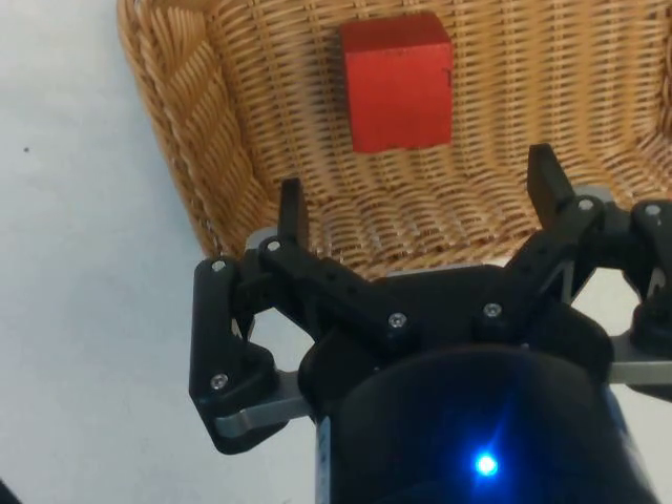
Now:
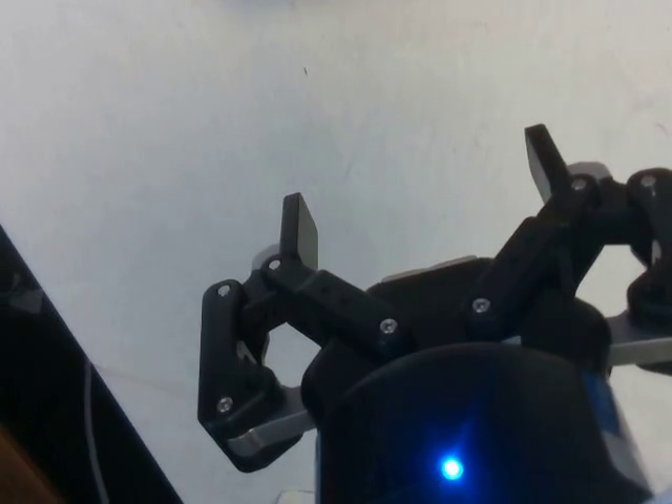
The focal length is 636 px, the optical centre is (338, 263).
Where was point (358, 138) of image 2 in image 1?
hidden
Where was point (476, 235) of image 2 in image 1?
hidden
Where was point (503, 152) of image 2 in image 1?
hidden
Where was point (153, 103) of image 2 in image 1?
[139, 346]
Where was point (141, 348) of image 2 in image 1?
out of view
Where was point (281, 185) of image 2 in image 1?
hidden
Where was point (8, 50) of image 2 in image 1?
out of view
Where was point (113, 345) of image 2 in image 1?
out of view
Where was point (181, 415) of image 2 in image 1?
out of view
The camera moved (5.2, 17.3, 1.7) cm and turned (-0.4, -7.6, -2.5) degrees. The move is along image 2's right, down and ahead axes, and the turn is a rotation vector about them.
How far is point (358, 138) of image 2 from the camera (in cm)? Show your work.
Match in image 1: hidden, so can't triangulate
Depth by eye ~ 48.6 cm
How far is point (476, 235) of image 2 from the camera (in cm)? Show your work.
Match in image 1: hidden, so can't triangulate
Depth by eye ~ 53.5 cm
